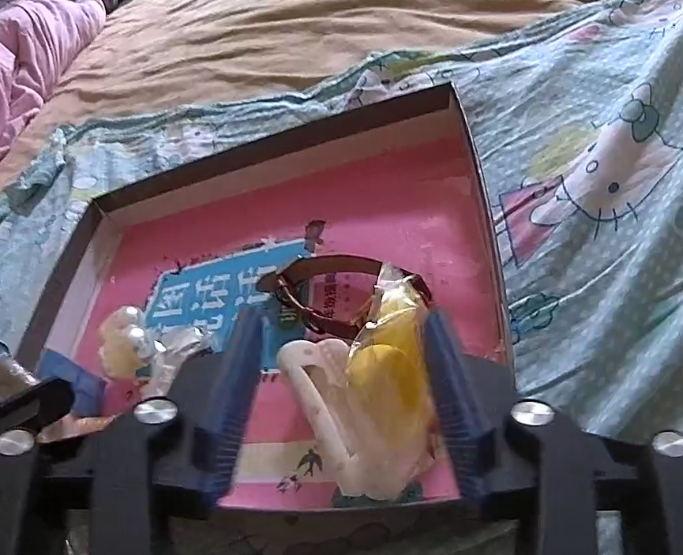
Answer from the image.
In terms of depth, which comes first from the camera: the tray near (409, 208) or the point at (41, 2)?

tray near (409, 208)

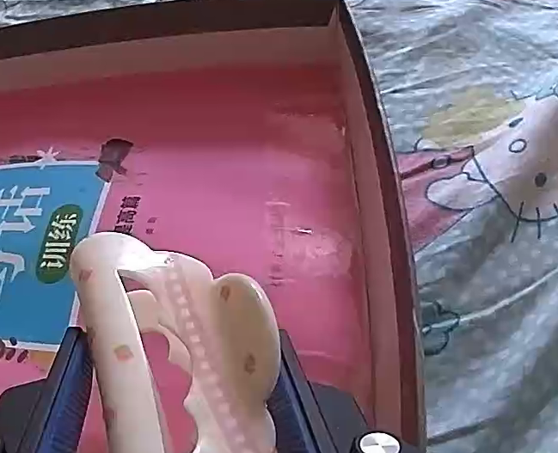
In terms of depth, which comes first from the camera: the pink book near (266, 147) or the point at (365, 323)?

point at (365, 323)

